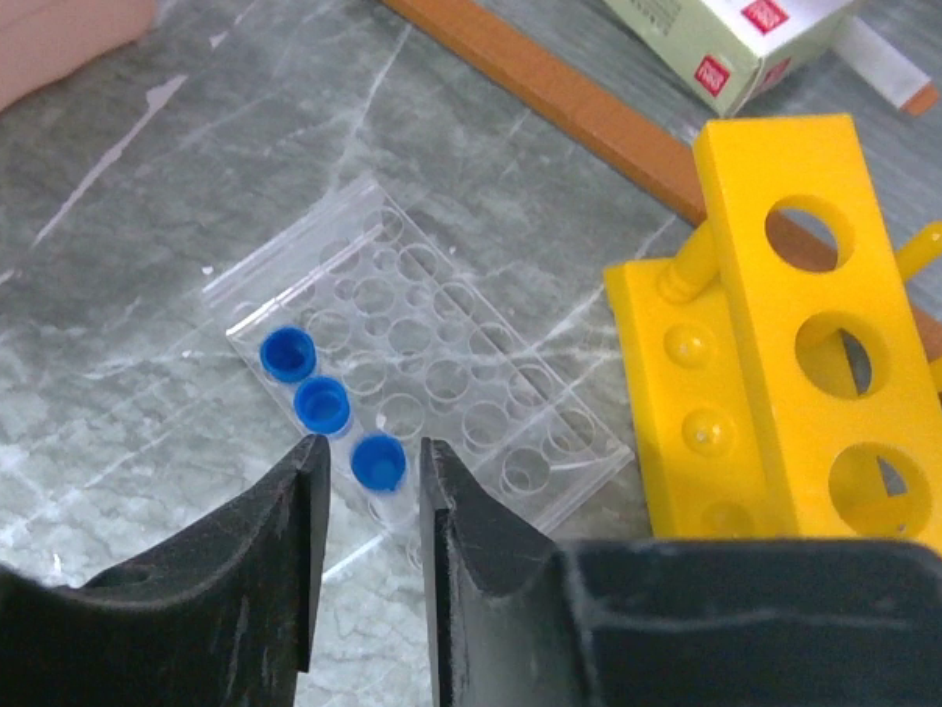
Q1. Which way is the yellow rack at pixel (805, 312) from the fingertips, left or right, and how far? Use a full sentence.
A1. The off-center distance of the yellow rack at pixel (805, 312) from the gripper centerline is 10.2 cm to the right.

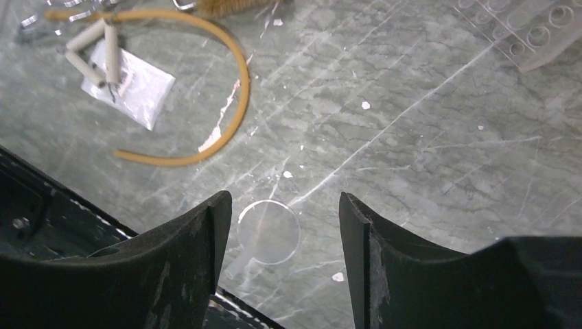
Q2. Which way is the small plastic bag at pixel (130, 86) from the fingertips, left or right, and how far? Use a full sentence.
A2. The off-center distance of the small plastic bag at pixel (130, 86) from the gripper centerline is 16.4 cm to the left.

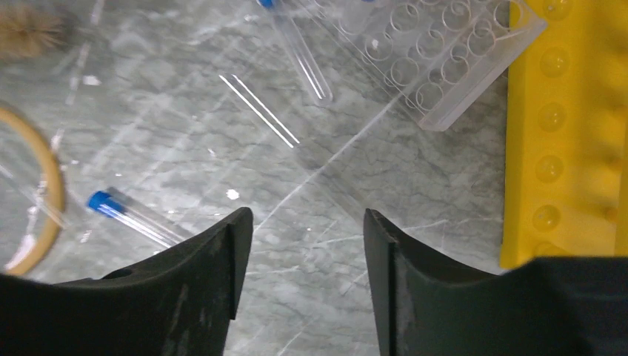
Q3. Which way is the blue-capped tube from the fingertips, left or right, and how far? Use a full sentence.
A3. The off-center distance of the blue-capped tube from the gripper centerline is 11.6 cm to the left.

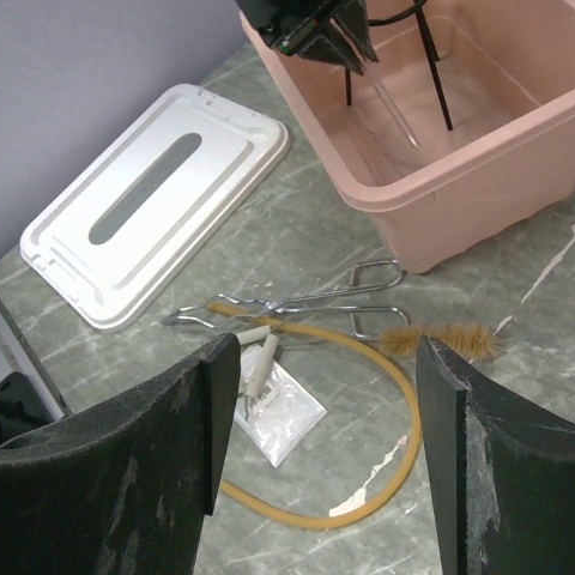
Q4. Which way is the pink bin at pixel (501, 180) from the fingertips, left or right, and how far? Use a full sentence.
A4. The off-center distance of the pink bin at pixel (501, 180) from the gripper centerline is 11.3 cm to the right.

